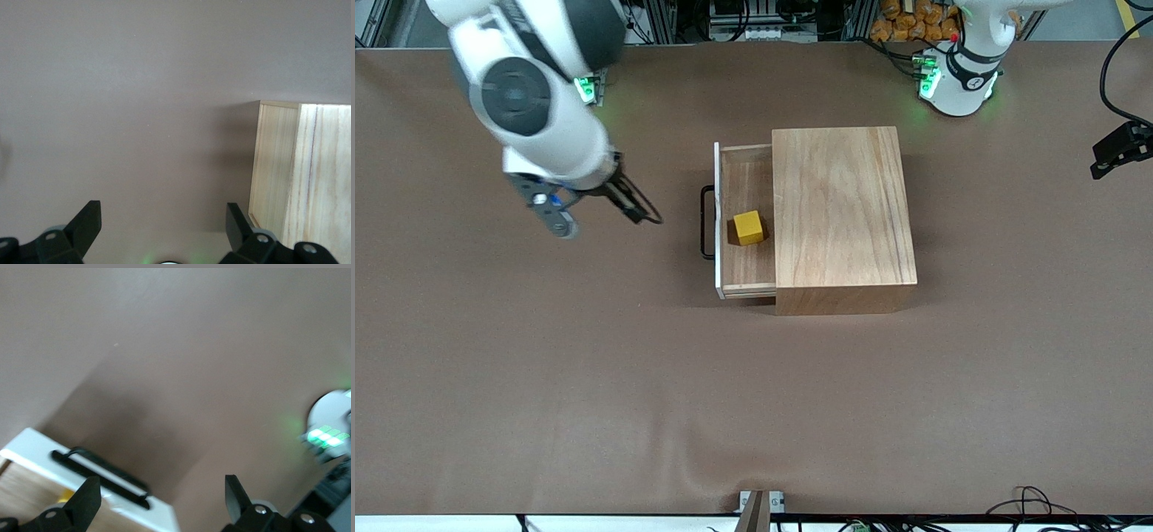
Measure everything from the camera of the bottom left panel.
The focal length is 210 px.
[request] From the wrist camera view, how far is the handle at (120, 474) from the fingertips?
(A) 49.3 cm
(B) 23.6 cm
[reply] B
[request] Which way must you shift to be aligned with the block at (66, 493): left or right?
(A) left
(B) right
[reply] A
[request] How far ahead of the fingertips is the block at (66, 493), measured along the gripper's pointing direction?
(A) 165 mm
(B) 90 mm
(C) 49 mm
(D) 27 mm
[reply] A
